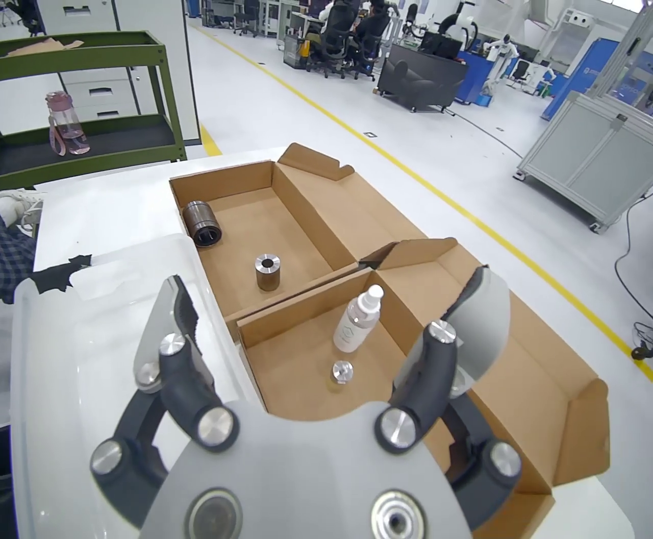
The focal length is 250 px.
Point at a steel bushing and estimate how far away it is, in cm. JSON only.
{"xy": [267, 270], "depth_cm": 37.0}
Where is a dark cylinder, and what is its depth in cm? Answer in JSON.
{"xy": [202, 222], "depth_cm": 41.2}
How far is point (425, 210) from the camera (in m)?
1.71
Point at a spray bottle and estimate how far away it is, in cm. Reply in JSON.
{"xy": [353, 321], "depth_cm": 29.0}
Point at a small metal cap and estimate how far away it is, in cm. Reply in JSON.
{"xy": [341, 371], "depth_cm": 29.8}
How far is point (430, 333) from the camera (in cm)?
8.3
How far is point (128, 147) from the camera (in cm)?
90.7
